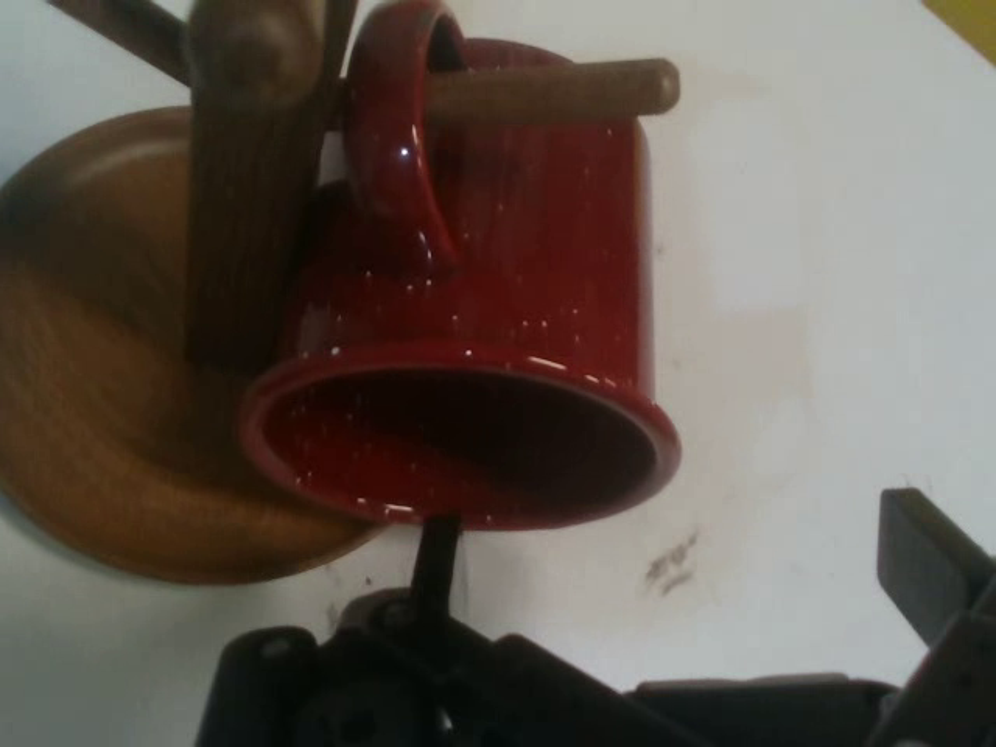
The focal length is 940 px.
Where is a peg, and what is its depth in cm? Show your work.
Position in the image: (547, 92)
Opposite edges: (429, 97), (681, 85)
Span in pixels = √((681 − 429)² + (97 − 85)²) = 252 px
Real span ≈ 4.2 cm
Depth = focal length × real span / span in pixels = 940 × 4.2 / 252 = 15.7 cm
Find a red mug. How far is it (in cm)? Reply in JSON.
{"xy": [498, 312], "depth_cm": 17.7}
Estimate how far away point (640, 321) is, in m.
0.200
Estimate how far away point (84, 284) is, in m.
0.270
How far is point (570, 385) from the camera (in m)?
0.176
